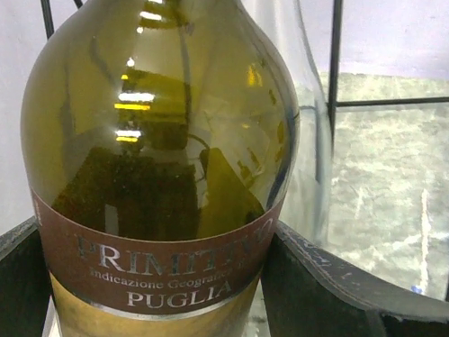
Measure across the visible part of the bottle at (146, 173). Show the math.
Physical size ≈ 6.3 cm
Edge pixels: (27, 173), (288, 173)
Apparent size = 288 − 27 = 261 px
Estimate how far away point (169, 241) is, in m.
0.083
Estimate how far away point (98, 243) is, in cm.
8.5
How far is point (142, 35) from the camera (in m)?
0.076
